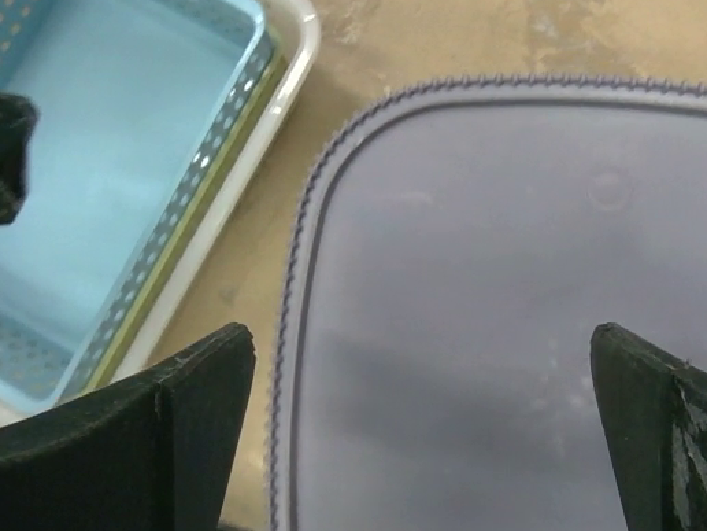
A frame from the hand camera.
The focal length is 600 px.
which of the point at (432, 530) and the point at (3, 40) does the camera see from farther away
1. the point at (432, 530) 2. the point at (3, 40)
2.
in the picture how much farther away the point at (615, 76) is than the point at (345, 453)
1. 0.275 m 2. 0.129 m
1.
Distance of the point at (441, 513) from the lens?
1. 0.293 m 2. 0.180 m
2.
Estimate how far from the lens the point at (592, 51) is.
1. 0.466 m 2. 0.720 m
1.
